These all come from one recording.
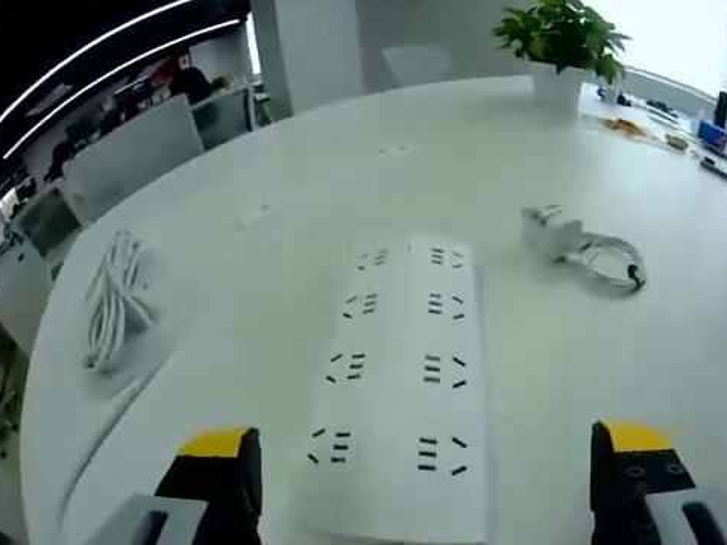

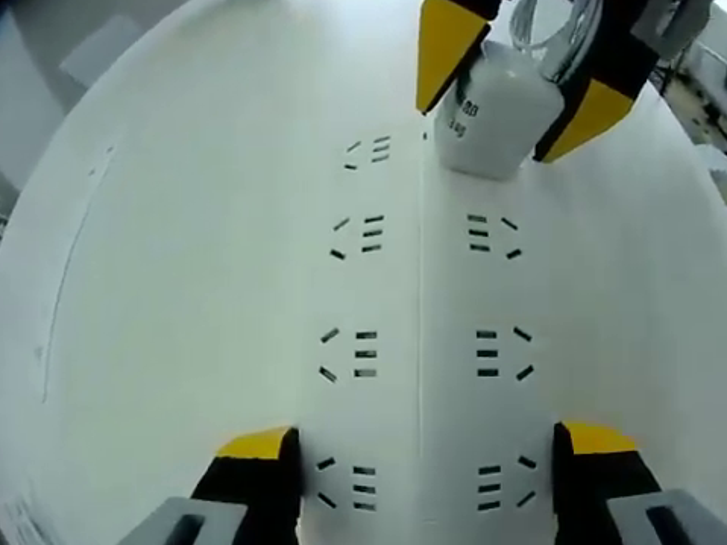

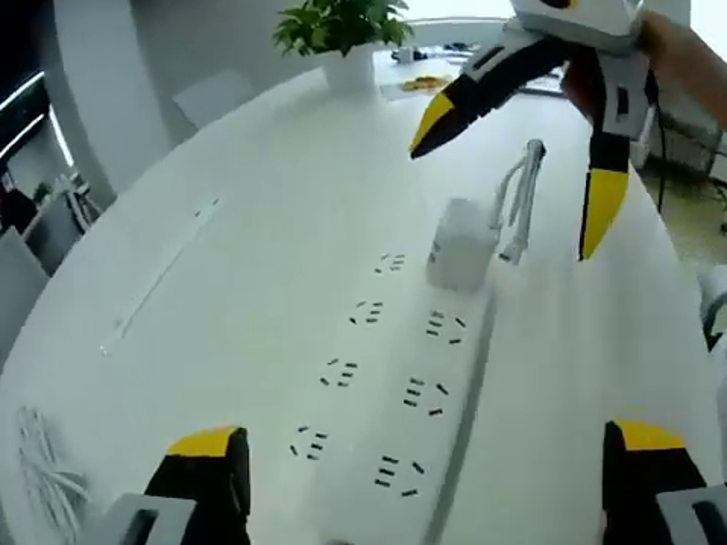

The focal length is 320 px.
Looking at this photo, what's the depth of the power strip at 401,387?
About 17.1 centimetres.
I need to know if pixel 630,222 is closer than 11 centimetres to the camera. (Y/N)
N.
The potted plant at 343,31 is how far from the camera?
About 59.5 centimetres.
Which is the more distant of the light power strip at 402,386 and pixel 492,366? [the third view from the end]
Pixel 492,366.
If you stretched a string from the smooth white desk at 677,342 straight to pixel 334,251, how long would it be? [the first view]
About 29.7 centimetres.
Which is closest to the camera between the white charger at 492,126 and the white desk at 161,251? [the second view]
The white charger.
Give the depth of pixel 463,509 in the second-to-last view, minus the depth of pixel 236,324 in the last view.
-18.6 centimetres.
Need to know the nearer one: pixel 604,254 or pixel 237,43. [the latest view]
Pixel 604,254.
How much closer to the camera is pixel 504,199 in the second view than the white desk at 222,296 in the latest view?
16.1 centimetres.
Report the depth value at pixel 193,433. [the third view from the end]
About 17.4 centimetres.
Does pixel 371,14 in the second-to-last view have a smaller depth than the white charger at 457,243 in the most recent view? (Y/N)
N.
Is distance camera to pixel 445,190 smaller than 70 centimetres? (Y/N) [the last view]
Y.
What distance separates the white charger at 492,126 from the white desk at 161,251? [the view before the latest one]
About 19.8 centimetres.
